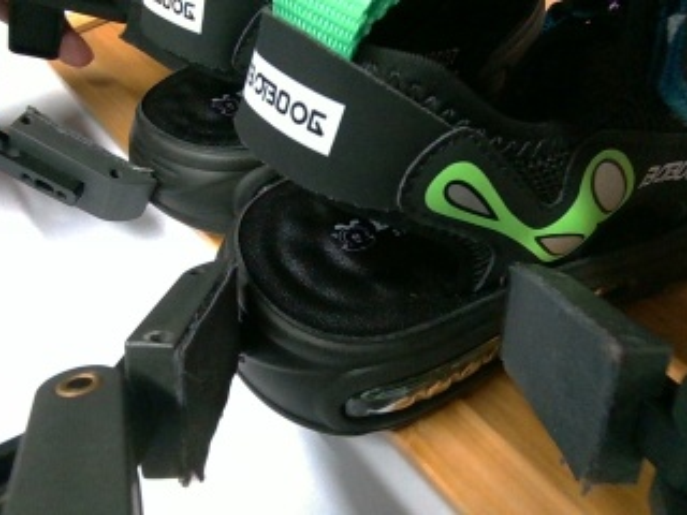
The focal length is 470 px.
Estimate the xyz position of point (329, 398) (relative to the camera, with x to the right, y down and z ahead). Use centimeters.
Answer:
(-0.3, 2.7, 9.1)

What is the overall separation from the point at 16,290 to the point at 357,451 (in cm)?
13.8

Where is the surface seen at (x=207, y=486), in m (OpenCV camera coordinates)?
(-0.037, 0.062, 0.124)

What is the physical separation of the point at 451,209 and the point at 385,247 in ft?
0.052

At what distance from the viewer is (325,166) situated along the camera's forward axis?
89 mm

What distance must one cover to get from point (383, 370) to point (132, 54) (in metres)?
0.244

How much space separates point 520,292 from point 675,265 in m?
0.067

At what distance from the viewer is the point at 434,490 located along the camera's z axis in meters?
0.120

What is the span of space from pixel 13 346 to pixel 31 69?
0.187 m

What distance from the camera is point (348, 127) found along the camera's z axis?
0.276 ft

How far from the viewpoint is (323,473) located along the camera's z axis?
124mm

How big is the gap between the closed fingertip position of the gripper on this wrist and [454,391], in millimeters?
36

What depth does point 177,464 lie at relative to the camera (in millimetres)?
69

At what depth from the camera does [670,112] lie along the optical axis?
10.6 centimetres

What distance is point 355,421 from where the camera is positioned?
0.314 feet

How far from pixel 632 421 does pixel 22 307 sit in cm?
18.3

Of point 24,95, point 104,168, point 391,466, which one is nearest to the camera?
point 391,466

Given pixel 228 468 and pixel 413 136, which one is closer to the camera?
pixel 413 136

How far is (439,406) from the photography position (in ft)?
0.407

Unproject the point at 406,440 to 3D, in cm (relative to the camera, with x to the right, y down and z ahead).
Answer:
(1.6, 4.8, 12.2)

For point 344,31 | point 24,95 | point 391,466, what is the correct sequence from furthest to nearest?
point 24,95, point 391,466, point 344,31

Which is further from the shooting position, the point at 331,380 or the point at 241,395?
the point at 241,395

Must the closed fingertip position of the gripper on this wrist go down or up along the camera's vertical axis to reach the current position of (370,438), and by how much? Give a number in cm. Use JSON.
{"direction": "down", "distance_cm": 4.1}

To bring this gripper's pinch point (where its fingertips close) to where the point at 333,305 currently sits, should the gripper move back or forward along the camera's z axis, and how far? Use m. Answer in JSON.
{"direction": "back", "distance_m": 0.020}

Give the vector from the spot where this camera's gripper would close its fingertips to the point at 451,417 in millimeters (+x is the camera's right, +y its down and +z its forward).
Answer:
(24, 34, 12)

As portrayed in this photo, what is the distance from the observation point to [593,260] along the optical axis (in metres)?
0.102

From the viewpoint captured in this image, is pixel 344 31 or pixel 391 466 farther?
pixel 391 466
